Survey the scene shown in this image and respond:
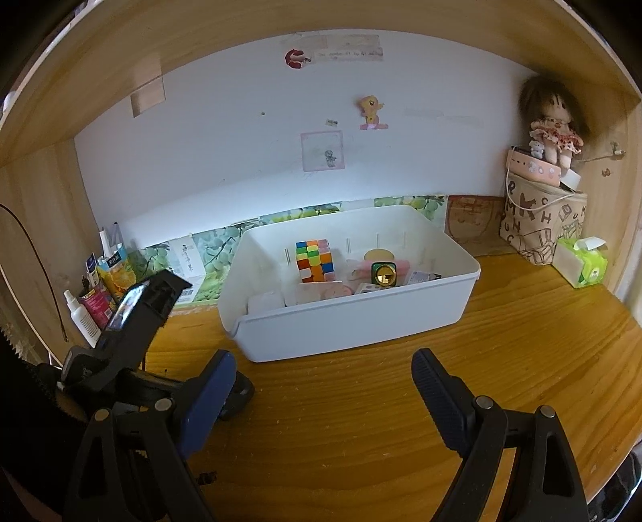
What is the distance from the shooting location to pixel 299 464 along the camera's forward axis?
18.7cm

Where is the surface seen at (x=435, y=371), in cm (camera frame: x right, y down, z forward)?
(4.5, 3.5, 8.9)

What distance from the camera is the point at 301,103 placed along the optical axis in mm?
331

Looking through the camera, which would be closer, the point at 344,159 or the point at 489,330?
the point at 489,330

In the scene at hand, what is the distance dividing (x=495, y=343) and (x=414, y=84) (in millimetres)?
436

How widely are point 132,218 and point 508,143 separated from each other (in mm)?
834

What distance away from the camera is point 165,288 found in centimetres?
15.9

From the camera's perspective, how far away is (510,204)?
1.310ft

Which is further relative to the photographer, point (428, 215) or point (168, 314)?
point (428, 215)

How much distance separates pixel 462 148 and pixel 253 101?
15.49 inches

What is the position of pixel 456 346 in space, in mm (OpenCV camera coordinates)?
(165, 78, 273)

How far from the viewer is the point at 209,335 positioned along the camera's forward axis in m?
0.348

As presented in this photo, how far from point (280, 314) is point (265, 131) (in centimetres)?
31.4

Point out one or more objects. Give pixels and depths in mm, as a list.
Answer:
- cube (315, 261): 385 mm
- white bin (361, 321): 266 mm
- wooden desk (502, 341): 260 mm

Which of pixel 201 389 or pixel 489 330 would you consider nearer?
pixel 201 389

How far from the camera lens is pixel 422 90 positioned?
1.037 ft

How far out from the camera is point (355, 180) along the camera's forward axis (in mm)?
416

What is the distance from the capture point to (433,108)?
0.335m
